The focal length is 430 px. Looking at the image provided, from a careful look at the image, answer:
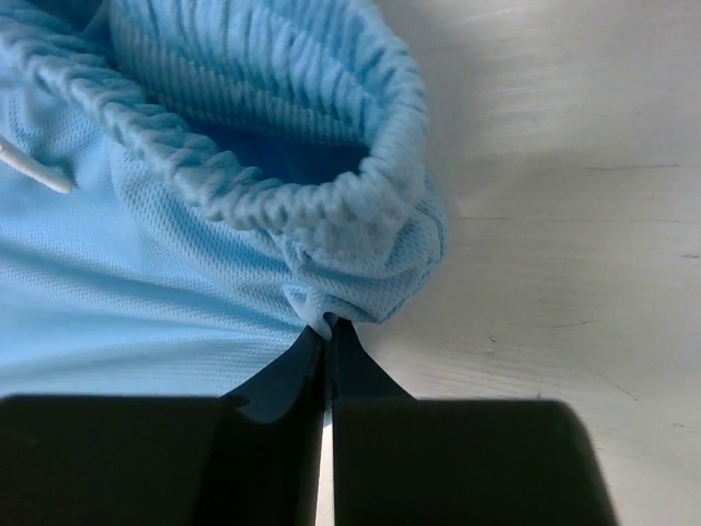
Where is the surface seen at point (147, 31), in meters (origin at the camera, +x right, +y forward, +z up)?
(-0.054, 0.113, 0.063)

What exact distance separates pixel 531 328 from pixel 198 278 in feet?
0.369

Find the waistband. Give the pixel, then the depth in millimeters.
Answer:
(275, 203), 106 millimeters

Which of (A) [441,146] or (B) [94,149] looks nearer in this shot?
(A) [441,146]

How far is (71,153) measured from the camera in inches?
5.74

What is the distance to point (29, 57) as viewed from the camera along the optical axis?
0.113m

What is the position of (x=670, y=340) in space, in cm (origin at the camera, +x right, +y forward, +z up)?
(8.8, 11.6, -1.9)

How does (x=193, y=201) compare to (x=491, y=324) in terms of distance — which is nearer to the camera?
(x=193, y=201)

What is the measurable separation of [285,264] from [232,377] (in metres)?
0.067

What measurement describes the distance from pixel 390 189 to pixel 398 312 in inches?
2.42

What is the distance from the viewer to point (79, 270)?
0.563ft

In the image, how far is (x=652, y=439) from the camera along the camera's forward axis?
141mm

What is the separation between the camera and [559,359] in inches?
5.31

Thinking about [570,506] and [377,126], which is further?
[377,126]

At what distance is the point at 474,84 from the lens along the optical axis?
9.6 centimetres

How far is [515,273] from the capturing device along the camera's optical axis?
122 millimetres

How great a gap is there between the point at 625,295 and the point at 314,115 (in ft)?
0.313

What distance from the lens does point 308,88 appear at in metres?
0.108
